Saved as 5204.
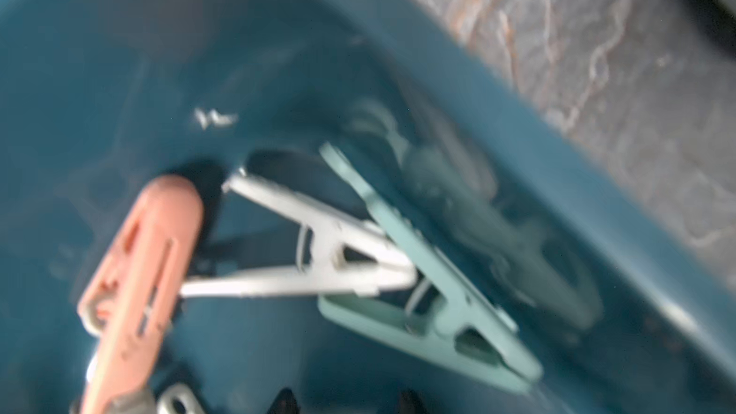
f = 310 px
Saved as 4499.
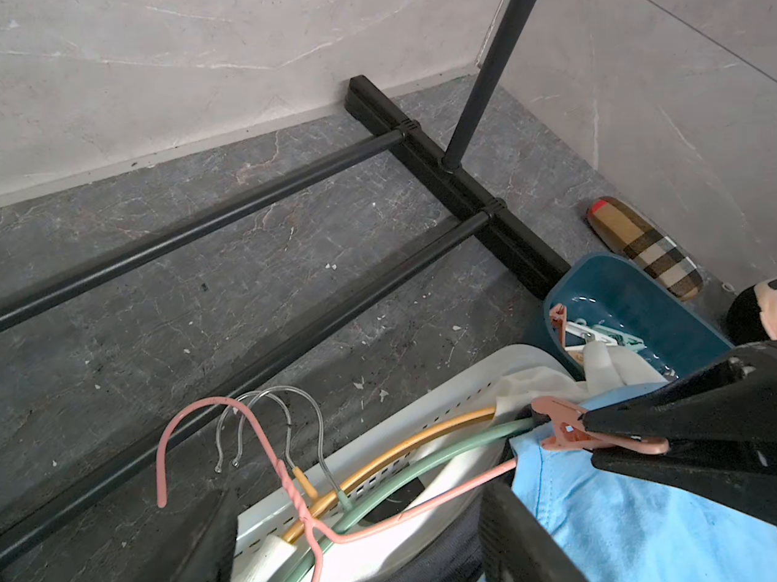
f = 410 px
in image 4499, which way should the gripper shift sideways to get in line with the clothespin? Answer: right
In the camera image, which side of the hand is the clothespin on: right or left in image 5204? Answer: left
